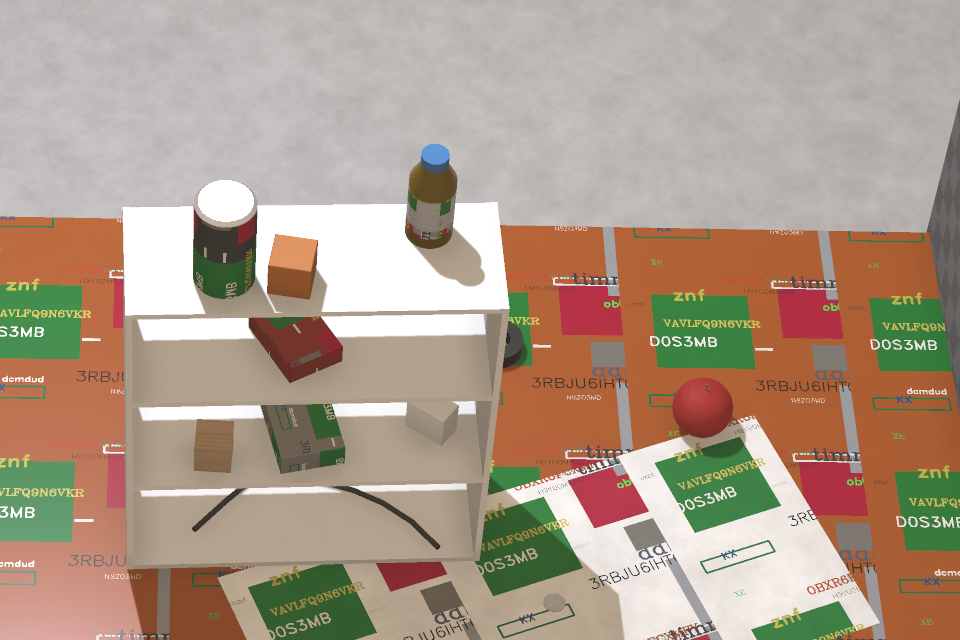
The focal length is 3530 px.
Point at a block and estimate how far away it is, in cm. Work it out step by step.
Position in the image: (433, 419)
Opposite edges: (406, 420), (456, 424)
Apparent size = sqrt((456 - 406)^2 + (424 - 420)^2) = 50 px
True size ≈ 5.8 cm
Distance = focal length * true size / apparent size = 3530 * 5.8 / 50 = 409.5 cm
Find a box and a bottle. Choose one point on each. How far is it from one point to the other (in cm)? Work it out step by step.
Box: at (304, 436), depth ≈ 395.0 cm
Bottle: at (431, 199), depth ≈ 373.2 cm
Offset across the image ≈ 29.6 cm
Depth offset = 395.0 - 373.2 = 21.8 cm
Straight-line distance = sqrt(offset across the image^2 + depth offset^2) = sqrt(29.6^2 + 21.8^2) = 36.8 cm
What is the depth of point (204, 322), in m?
3.895
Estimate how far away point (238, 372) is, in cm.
385.2
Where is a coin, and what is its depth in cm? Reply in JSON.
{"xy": [554, 602], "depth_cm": 405.1}
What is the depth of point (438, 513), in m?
4.115
